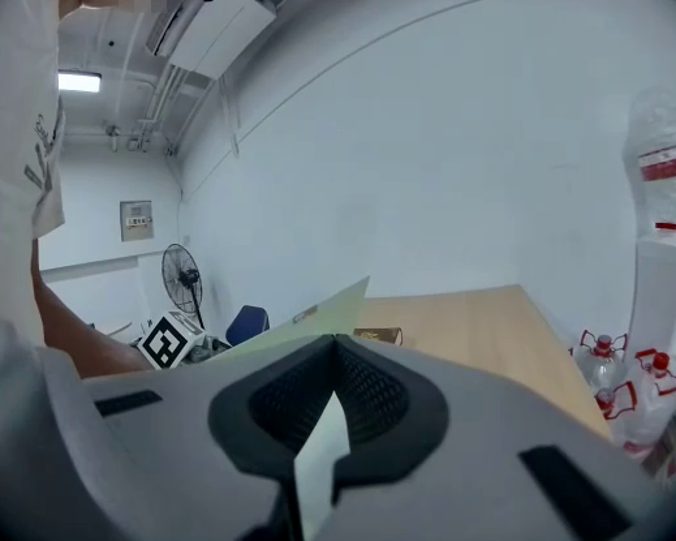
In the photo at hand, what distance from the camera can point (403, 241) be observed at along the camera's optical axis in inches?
34.54

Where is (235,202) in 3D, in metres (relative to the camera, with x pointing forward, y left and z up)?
(1.557, 0.919, 0.580)

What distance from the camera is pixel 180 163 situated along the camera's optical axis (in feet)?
7.418

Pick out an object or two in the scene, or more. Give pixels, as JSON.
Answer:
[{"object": "tilted cover", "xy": [324, 303]}]

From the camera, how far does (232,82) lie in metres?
1.336

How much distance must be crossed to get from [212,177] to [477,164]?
2277mm

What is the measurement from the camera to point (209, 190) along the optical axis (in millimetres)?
1828

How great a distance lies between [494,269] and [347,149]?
89.9 cm

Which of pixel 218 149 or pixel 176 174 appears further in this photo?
pixel 176 174

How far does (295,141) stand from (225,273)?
148.9cm

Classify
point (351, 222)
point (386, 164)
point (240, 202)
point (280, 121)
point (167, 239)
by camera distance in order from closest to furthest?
point (386, 164), point (351, 222), point (280, 121), point (240, 202), point (167, 239)

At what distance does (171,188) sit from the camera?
2.274m

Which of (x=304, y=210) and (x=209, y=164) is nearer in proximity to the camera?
(x=304, y=210)

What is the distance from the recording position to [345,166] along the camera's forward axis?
93.3cm

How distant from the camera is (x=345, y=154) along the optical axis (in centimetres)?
91.6

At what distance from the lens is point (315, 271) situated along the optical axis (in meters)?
1.204

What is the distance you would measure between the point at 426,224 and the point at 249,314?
3.415ft

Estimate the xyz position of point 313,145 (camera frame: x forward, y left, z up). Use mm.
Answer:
(1005, 148, 730)
